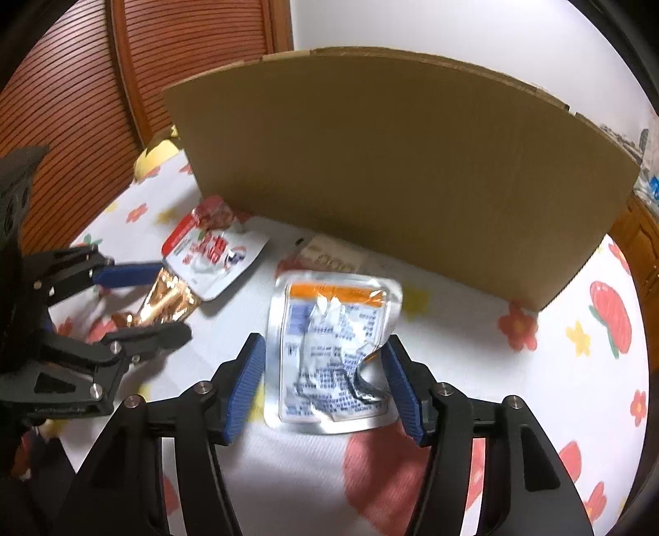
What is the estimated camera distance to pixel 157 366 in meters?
0.124

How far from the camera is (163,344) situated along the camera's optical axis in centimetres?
12.0

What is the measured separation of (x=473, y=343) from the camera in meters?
0.122

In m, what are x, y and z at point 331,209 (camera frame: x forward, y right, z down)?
(0.157, 0.005, -0.040)

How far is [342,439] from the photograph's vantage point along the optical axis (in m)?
0.099

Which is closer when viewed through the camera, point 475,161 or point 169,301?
point 475,161

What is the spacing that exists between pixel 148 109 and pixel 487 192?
911 mm

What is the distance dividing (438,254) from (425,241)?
0.012 metres

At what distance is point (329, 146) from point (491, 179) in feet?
0.266

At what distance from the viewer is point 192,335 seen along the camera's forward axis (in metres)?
0.137

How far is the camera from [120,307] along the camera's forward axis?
0.152 meters

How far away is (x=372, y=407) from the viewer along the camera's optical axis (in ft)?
0.341

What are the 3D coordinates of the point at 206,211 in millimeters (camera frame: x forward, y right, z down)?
(184, -94, -49)

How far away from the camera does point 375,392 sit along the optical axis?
0.106 meters

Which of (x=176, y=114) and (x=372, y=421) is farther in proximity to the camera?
(x=176, y=114)

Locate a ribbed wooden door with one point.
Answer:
(82, 83)

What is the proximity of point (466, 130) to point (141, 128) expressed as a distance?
88.3 cm

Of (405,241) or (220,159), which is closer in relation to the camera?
(405,241)
